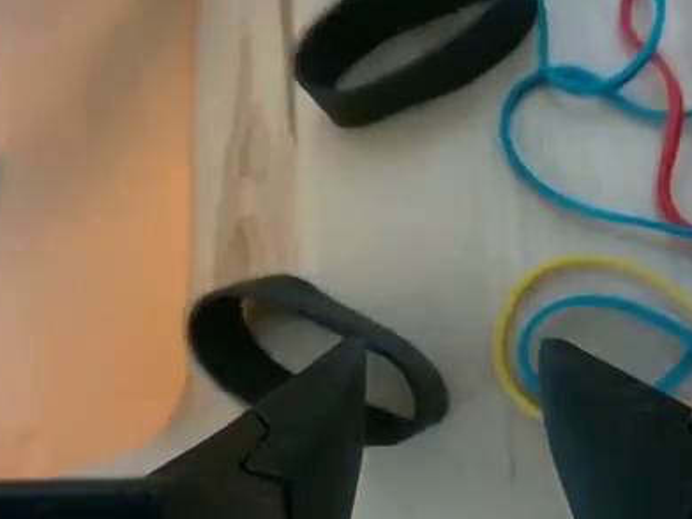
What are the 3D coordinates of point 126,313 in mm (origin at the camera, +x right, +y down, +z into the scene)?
(-56, 14, 152)

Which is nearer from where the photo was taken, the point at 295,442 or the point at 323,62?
the point at 295,442

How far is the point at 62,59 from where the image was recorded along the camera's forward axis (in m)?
0.176

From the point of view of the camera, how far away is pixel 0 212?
17.3 centimetres

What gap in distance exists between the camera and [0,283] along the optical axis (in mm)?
169

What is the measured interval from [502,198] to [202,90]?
0.281ft

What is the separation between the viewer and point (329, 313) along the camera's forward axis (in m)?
0.123

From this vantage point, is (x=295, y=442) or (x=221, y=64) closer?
(x=295, y=442)

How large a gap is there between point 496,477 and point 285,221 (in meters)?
0.075

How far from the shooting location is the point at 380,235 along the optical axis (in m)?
0.132

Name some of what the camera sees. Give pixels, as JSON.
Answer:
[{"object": "black band", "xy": [237, 322]}]

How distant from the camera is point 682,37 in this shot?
0.378 ft

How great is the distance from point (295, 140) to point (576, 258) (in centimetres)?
7.3

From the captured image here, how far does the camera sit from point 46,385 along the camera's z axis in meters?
0.157

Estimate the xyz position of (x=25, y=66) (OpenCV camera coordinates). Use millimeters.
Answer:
(-95, -58, 180)

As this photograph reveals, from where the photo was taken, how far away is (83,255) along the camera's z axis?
0.160 m

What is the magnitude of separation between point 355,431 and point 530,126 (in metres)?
0.077

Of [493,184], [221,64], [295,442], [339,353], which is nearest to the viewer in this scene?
[295,442]
